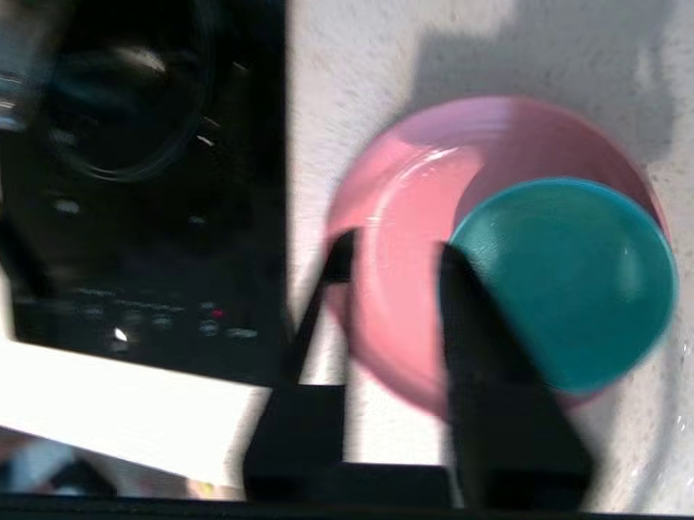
**quick q: the plate at (406, 188) farther from cam than the bowl at (566, 281)?
A. Yes
B. No**
A.

**quick q: point (673, 451) farther from cam than point (160, 352)?
A. Yes
B. No**
B.

**quick q: point (499, 125) farther from cam than point (233, 199)?
A. Yes
B. No**
B.

